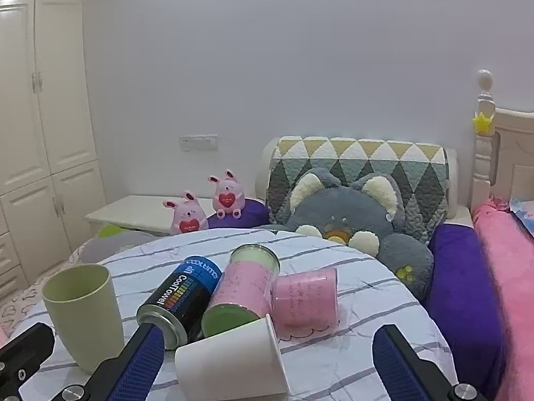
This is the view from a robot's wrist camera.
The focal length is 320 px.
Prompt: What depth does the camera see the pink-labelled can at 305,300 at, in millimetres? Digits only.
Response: 326

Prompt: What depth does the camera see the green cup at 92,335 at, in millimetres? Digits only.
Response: 266

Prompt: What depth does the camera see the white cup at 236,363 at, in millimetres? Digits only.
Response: 236

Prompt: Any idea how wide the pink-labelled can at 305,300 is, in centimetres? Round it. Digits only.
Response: 7

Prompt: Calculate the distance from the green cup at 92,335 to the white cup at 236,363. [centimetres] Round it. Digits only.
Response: 15

